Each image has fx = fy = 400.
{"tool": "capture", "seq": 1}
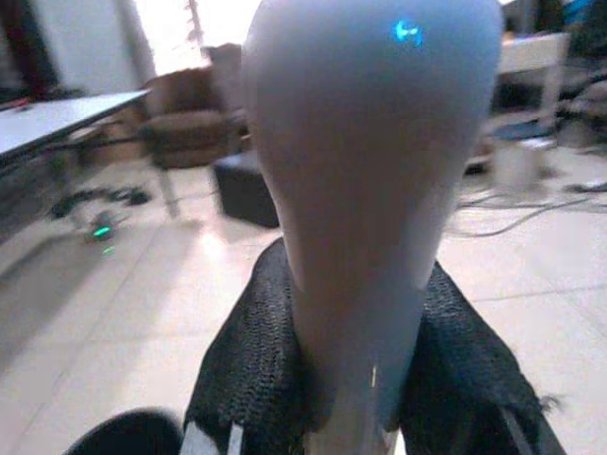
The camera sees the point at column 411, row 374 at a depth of 6.4 cm.
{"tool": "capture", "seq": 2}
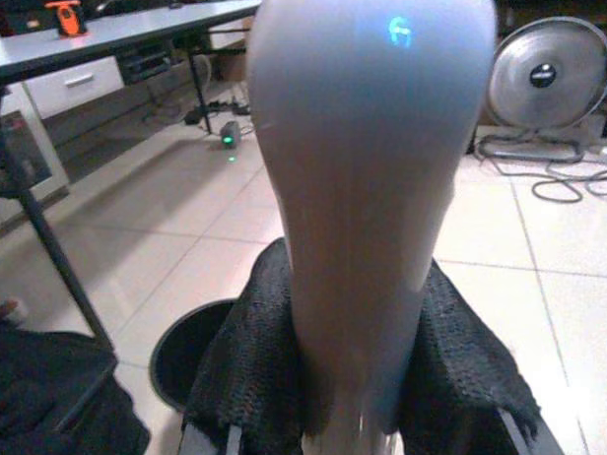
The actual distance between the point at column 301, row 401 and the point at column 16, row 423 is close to 71.6 cm.
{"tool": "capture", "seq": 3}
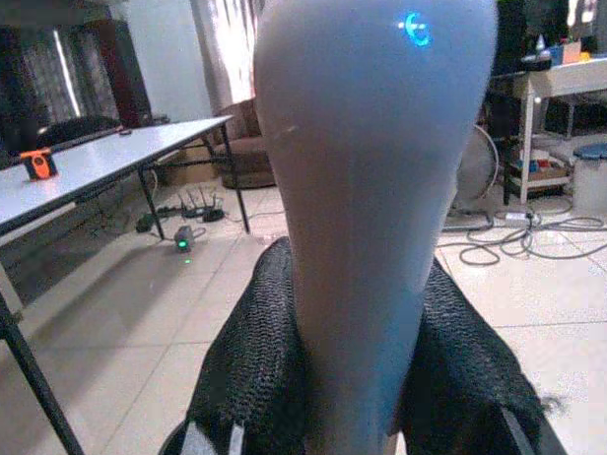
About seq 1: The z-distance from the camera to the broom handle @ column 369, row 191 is 5.5 cm.
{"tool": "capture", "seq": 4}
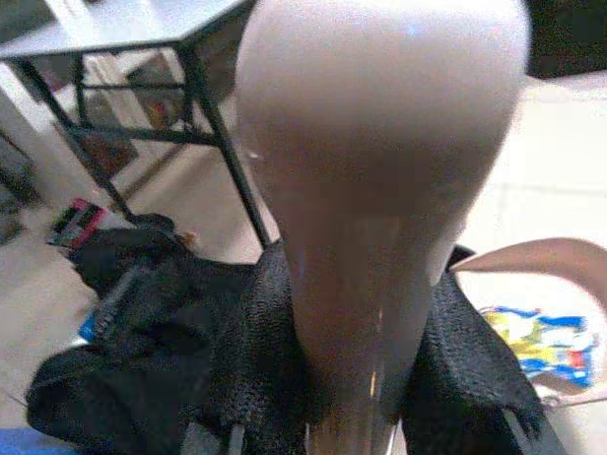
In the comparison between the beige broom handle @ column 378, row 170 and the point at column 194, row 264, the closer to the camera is the beige broom handle @ column 378, row 170.
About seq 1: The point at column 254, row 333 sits 6.0 cm from the camera.
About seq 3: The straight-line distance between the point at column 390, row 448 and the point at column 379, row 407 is 1.5 cm.
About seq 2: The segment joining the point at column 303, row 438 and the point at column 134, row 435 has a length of 84.5 cm.
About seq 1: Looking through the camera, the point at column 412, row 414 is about 6.5 cm away.
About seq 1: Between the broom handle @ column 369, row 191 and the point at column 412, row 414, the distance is 3.8 cm.
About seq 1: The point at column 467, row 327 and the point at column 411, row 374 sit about 1.2 cm from each other.
